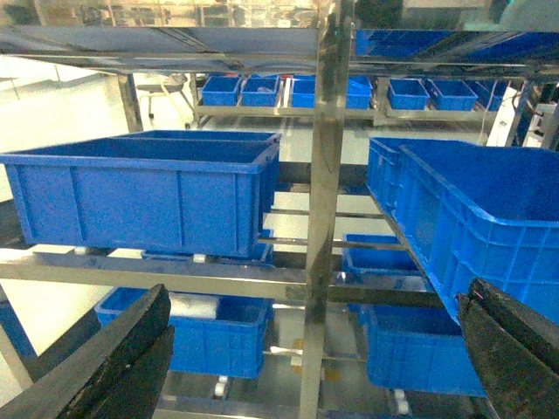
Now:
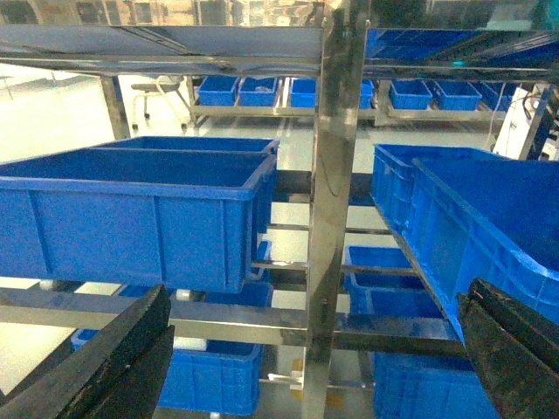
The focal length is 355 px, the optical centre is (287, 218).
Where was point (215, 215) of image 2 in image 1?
[228, 187]
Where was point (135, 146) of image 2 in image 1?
[149, 138]
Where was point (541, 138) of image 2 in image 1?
[522, 132]
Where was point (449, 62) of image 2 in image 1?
[431, 59]
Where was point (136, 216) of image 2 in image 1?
[161, 189]
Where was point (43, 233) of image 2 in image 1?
[80, 204]
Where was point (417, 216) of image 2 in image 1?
[404, 194]
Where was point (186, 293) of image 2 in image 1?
[202, 257]
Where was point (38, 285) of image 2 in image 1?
[74, 250]
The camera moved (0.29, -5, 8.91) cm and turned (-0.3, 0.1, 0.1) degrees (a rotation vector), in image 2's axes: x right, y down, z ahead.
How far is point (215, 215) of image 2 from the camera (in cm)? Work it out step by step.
Same point in image 1: (228, 187)
Lens distortion: small
With the camera's turn undone = (228, 187) rotated by (0.3, -0.1, -0.1) degrees = (227, 185)
Shift in y = 185 - 215 = -30 px
Pixels from centre = 185 - 218 = -33 px
Depth = (focal length * move down - pixels from centre * move ahead) / shift = (355 * (-5) - (-33) * 8.91) / (-30) = (-1775 - (-294.03)) / (-30) = -1480.97 / (-30) = 49.4 cm
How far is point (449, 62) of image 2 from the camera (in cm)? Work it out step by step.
Same point in image 1: (431, 59)
Lens distortion: small
With the camera's turn undone = (431, 59) rotated by (0.3, -0.1, -0.1) degrees = (430, 57)
Shift in x = 430 - 449 = -19 px
Pixels from centre = 430 - 287 = 143 px
Depth = (focal length * move right - pixels from centre * move ahead) / shift = (355 * 0.29 - 143 * 8.91) / (-19) = (102.95 - 1274.13) / (-19) = -1171.18 / (-19) = 61.6 cm
